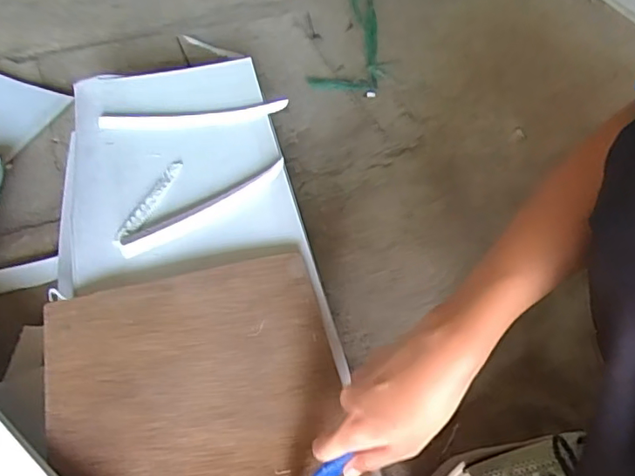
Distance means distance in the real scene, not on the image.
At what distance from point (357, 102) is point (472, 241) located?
27.5cm

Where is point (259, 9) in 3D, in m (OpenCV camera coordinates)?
(-0.097, -0.383, 0.905)

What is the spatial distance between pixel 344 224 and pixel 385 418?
32.9 centimetres

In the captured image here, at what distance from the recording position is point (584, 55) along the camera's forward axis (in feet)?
2.836

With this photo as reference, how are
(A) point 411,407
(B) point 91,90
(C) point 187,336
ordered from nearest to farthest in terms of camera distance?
1. (A) point 411,407
2. (C) point 187,336
3. (B) point 91,90

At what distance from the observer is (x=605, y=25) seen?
2.969 ft

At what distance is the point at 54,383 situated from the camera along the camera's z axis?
1.382 feet

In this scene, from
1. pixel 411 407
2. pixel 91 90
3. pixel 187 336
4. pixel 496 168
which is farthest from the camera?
pixel 496 168

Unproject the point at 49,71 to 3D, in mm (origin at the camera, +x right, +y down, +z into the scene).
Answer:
(-393, -245, 791)

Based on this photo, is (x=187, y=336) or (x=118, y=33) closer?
(x=187, y=336)

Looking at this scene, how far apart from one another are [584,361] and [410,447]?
308mm

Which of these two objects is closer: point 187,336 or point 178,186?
point 187,336

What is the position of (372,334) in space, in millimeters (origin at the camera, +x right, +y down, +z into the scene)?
(56, 100, 558)

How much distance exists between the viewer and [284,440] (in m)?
0.410

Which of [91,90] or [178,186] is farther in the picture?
[91,90]

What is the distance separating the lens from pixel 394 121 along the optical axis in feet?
2.499

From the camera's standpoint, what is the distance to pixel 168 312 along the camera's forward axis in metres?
0.459

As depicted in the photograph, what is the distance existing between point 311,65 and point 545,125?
0.348 m

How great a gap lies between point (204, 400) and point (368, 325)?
203 millimetres

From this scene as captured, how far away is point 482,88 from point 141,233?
1.843 ft

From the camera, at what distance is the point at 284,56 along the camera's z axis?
0.811m

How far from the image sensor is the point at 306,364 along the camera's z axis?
1.456 feet

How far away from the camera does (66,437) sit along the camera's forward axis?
398 mm
